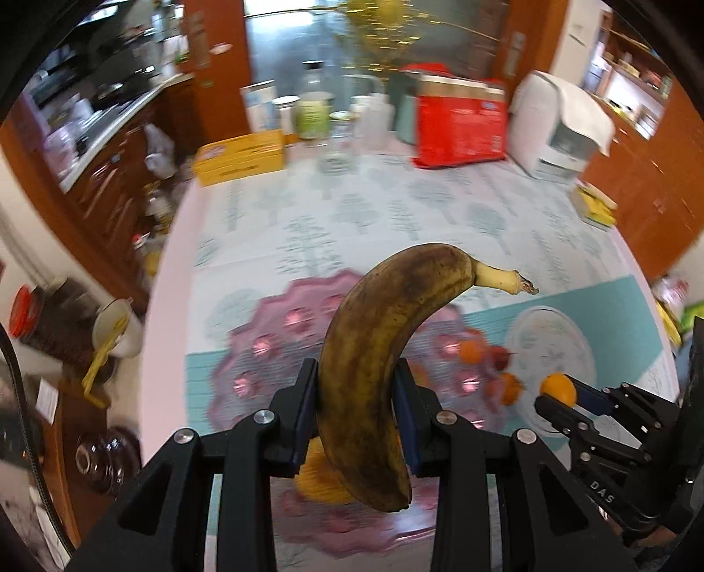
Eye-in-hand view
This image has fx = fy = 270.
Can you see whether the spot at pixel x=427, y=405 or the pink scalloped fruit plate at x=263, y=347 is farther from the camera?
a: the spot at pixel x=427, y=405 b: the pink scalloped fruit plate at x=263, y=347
b
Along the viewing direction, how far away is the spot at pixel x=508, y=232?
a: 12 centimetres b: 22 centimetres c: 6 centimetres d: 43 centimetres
d
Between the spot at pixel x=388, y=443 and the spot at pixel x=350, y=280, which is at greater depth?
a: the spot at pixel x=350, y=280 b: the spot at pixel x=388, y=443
a
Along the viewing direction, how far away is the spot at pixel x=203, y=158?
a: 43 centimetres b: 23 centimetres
a
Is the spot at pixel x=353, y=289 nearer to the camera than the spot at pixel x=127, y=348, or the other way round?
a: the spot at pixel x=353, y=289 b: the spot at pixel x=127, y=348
a
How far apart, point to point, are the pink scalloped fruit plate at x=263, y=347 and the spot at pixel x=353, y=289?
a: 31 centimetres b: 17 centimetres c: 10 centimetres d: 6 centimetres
b
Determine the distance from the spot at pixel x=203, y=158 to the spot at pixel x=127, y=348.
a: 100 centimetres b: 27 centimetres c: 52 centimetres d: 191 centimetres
a
